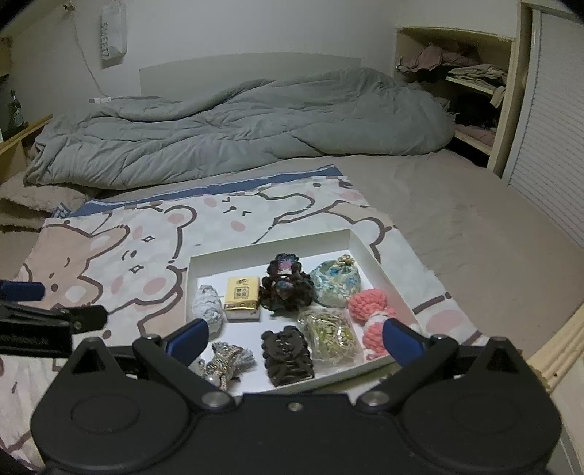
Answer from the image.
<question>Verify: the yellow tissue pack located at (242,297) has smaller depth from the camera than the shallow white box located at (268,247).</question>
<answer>yes</answer>
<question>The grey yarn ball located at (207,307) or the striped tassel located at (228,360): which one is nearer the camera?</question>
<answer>the striped tassel</answer>
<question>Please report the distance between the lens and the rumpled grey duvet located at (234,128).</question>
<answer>91 cm</answer>
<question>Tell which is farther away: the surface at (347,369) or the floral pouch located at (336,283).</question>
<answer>the floral pouch located at (336,283)</answer>
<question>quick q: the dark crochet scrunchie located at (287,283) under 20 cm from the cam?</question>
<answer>no</answer>
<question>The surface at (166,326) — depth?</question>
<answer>40 cm</answer>
